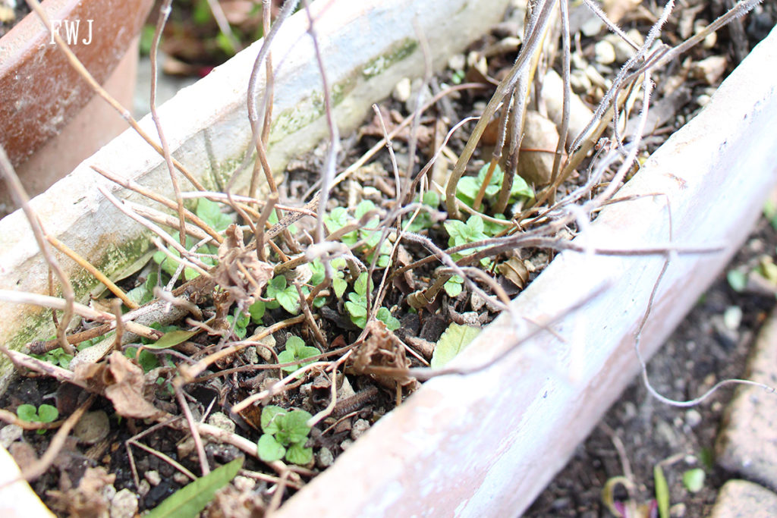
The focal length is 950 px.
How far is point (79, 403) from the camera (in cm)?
43.4
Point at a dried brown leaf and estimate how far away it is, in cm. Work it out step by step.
Position in the image: (240, 269)
Edge pixels: (227, 227), (252, 302)
Size in pixels = √((252 - 227)² + (302 - 227)²) = 79 px
Physical size ≈ 3.4 cm
Distance = focal length × physical size / size in pixels = 950 × 3.4 / 79 = 40.9 cm
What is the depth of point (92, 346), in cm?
45.2
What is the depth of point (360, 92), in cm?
55.8
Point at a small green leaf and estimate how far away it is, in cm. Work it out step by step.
Position in the image: (171, 338)
Edge pixels: (146, 347), (196, 331)
Size in pixels = √((196 - 146)² + (347 - 331)²) = 52 px
Physical size ≈ 2.5 cm
Distance = focal length × physical size / size in pixels = 950 × 2.5 / 52 = 45.7 cm
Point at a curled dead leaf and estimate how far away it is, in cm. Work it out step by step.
Position in the image: (127, 388)
Edge pixels: (110, 355), (143, 419)
Size in pixels = √((143 - 110)² + (419 - 355)²) = 72 px
Physical size ≈ 3.1 cm
Distance = focal length × physical size / size in pixels = 950 × 3.1 / 72 = 40.9 cm
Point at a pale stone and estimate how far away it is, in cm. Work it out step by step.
Position in the image: (540, 141)
Edge pixels: (536, 185), (539, 114)
Size in pixels = √((539 - 536)² + (185 - 114)²) = 71 px
Physical size ≈ 3.9 cm
Distance = focal length × physical size / size in pixels = 950 × 3.9 / 71 = 52.2 cm
